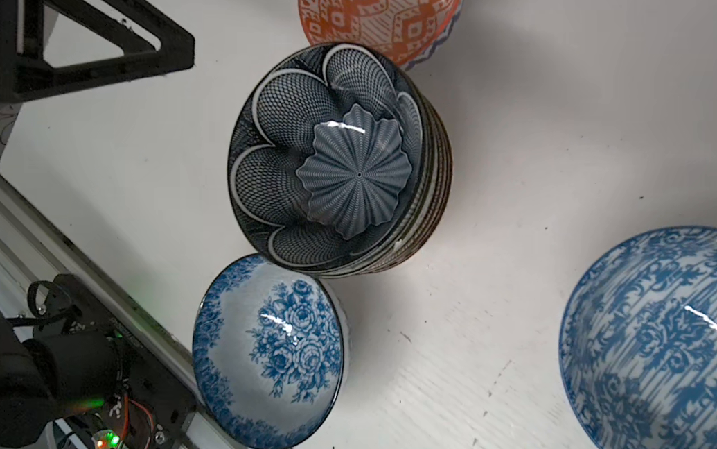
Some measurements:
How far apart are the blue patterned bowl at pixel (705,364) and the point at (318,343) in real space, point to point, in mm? 241 mm.
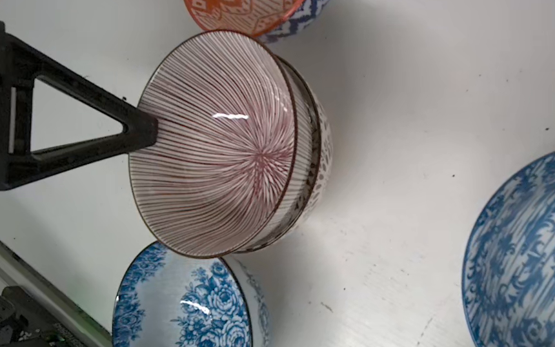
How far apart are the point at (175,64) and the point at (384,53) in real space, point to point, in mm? 127 mm.
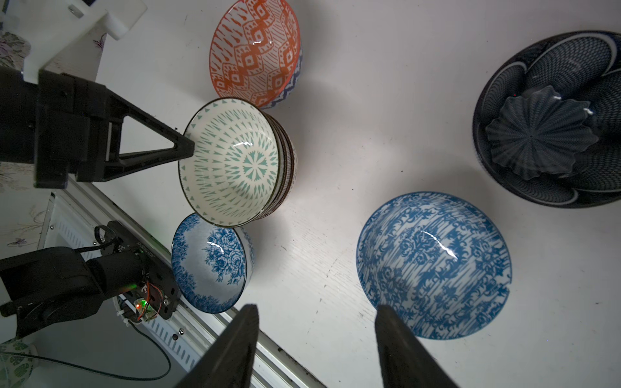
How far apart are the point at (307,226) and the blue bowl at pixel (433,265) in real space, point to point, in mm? 145 mm.
